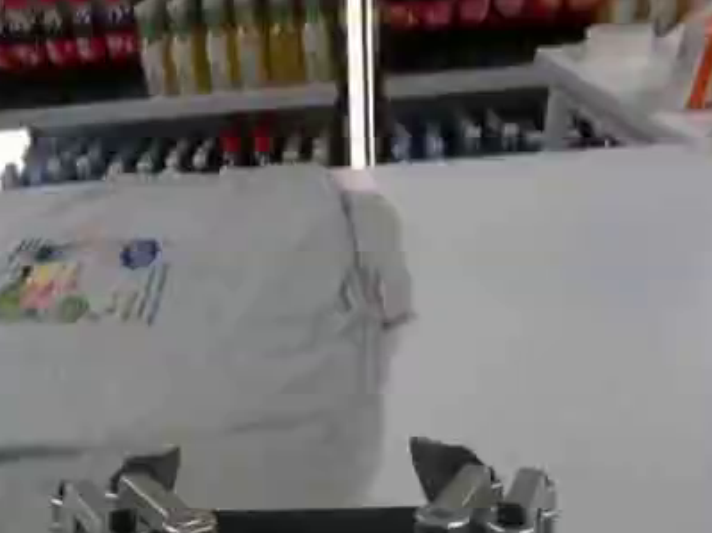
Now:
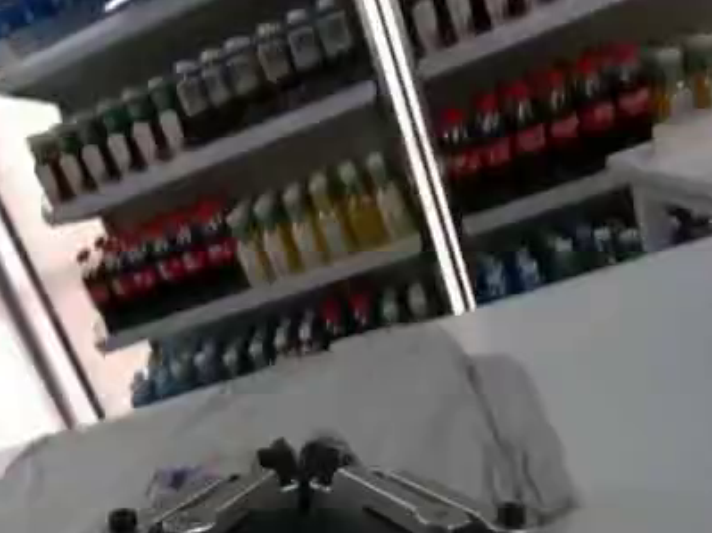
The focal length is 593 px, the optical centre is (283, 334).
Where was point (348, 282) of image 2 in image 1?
[255, 116]
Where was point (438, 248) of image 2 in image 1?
[352, 103]
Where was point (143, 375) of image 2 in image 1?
[17, 168]
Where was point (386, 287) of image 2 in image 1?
[292, 132]
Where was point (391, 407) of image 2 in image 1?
[260, 244]
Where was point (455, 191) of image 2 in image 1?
[385, 45]
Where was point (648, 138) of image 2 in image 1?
[581, 39]
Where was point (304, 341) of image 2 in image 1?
[197, 167]
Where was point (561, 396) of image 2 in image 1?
[421, 266]
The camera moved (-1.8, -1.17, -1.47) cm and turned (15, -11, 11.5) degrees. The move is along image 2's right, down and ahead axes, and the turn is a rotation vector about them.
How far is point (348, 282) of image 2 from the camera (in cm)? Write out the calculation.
Same point in image 1: (255, 116)
Lens distortion: small
Without the rotation = (255, 116) rotated by (-15, 11, -11.5) degrees = (342, 277)
Disparity in x = 342 − 348 = -6 px, too small to triangulate
Depth ≈ 157.1 cm
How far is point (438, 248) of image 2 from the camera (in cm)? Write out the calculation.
Same point in image 1: (352, 103)
Lens distortion: small
Without the rotation = (352, 103) rotated by (-15, 11, -11.5) degrees = (431, 244)
Disparity in x = 431 − 438 = -7 px, too small to triangulate
Depth ≈ 125.9 cm
